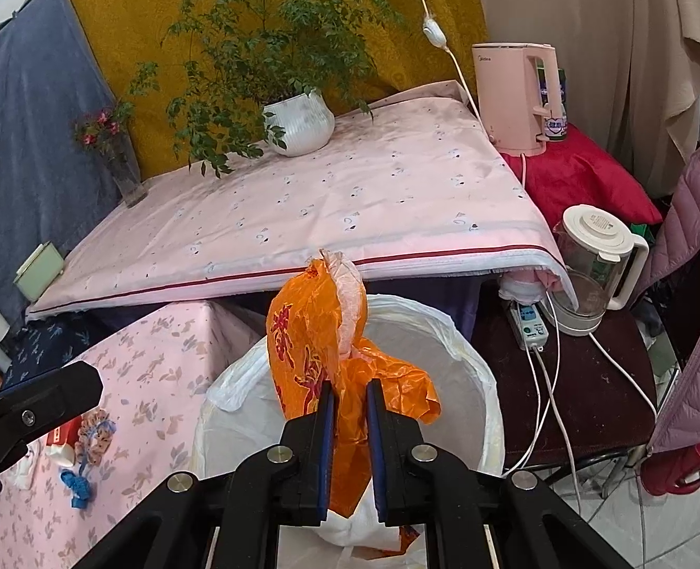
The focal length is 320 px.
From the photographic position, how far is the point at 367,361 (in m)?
0.12

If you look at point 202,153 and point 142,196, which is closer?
point 202,153

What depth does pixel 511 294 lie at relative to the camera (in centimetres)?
34.6

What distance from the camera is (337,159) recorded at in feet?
1.95

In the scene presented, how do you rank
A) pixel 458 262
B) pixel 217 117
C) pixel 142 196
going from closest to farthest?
1. pixel 458 262
2. pixel 217 117
3. pixel 142 196

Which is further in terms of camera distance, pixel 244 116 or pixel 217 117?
pixel 244 116

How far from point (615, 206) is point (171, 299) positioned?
2.716 ft

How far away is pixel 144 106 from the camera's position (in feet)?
2.80

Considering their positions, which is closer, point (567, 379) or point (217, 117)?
point (567, 379)

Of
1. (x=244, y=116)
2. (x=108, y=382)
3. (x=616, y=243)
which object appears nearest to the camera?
(x=108, y=382)

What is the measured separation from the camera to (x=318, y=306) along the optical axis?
130 millimetres

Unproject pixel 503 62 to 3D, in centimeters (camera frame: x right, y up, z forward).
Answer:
(28.4, 42.6, 45.8)

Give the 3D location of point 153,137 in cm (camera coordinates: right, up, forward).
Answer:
(-73.1, 56.8, 97.1)

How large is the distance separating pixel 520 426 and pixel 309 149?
0.67 m

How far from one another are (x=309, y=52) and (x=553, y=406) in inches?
29.58

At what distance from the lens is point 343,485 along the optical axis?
11.0cm

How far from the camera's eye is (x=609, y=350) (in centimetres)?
45.5

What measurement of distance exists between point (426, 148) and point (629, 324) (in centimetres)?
53.8

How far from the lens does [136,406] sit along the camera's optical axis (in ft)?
1.00

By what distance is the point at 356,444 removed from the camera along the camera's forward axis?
0.11 meters

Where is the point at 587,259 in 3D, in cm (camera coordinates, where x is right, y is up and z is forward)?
(40.3, 5.2, 44.5)

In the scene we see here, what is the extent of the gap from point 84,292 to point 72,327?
0.29 m

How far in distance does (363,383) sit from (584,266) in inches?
21.31
